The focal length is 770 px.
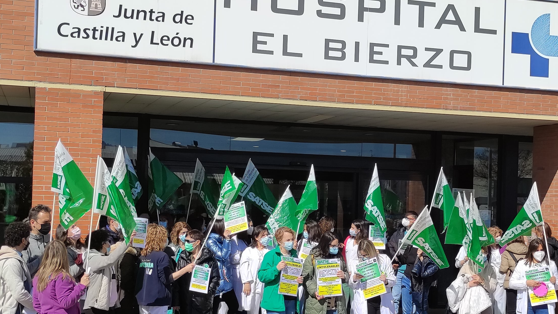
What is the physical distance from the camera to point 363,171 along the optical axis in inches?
592

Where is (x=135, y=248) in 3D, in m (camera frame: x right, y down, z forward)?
(-1.78, 1.15, 9.71)

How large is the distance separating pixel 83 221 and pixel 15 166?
112 inches

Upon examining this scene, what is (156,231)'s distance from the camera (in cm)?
978

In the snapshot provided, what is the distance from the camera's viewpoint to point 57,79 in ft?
36.9

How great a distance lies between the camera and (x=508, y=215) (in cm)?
1549

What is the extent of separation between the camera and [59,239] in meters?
9.42

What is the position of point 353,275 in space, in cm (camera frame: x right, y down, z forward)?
(99, 156, 1007)

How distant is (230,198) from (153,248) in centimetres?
169

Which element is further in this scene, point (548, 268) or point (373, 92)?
point (373, 92)

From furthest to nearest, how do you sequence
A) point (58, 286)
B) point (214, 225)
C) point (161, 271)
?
point (214, 225) → point (161, 271) → point (58, 286)

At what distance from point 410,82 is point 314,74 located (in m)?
1.66

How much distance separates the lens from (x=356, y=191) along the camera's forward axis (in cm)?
1507

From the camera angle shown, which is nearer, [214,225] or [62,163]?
[62,163]

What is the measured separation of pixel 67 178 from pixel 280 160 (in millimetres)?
5728

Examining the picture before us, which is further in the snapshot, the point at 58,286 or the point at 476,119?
the point at 476,119

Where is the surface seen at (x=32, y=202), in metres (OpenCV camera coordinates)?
(-3.51, 0.66, 11.27)

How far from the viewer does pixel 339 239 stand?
49.5 feet

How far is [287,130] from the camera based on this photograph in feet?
48.6

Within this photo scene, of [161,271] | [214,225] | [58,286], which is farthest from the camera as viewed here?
[214,225]

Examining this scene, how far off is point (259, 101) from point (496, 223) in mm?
6410

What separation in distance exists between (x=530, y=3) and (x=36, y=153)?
27.5 ft

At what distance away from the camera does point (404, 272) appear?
40.2 ft
